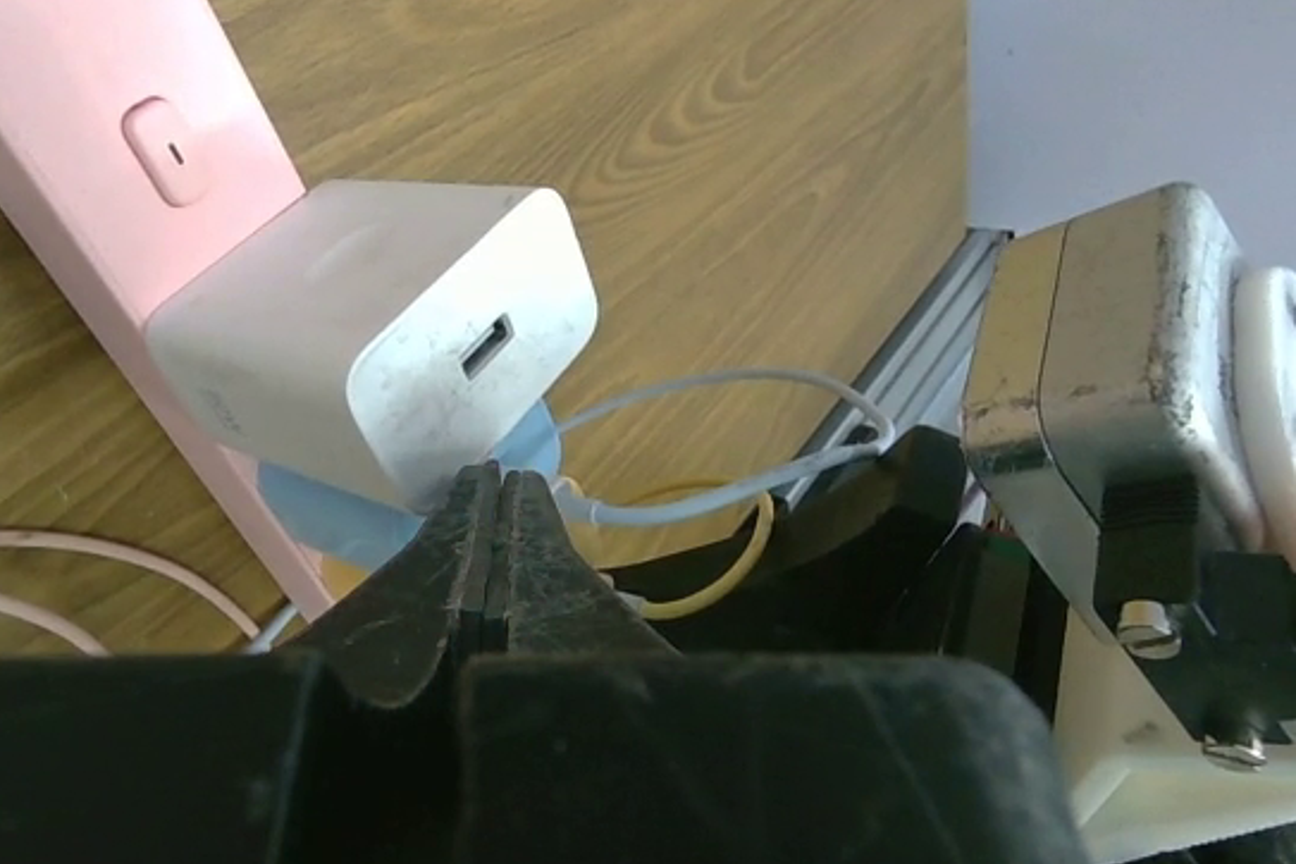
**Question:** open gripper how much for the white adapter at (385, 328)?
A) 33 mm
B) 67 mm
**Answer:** B

